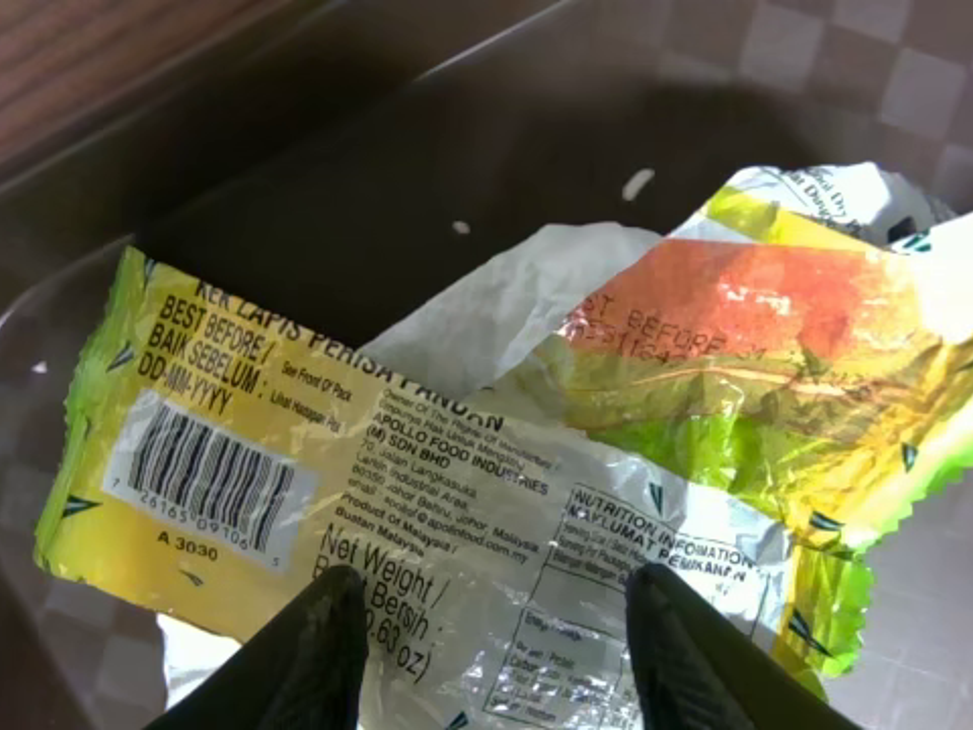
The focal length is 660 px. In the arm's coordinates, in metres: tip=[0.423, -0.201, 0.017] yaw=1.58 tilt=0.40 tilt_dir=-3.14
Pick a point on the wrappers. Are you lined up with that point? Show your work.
Wrappers: at (513, 467)
Going straight down, the gripper lands at: (492, 598)
Offset right in the image ~ 0.003 m
Offset up in the image ~ 0.020 m
Image right, in the arm's axes = (cos(yaw), sin(yaw)) = (cos(1.58), sin(1.58)) = (-0.009, 1.000)
Image up, in the arm's axes = (-sin(yaw), cos(yaw)) = (-1.000, -0.009)
Move = offset right * image right + offset up * image up = 0.003 * (-0.009, 1.000) + 0.020 * (-1.000, -0.009) = (-0.020, 0.003) m
Target = tip + move = (0.423, -0.201) + (-0.020, 0.003) = (0.403, -0.198) m
Distance to move = sqrt((-0.020)**2 + 0.003**2) = 0.02022 m
Lined up (within 0.02 m)? 0.02022 >= 0.02, so no
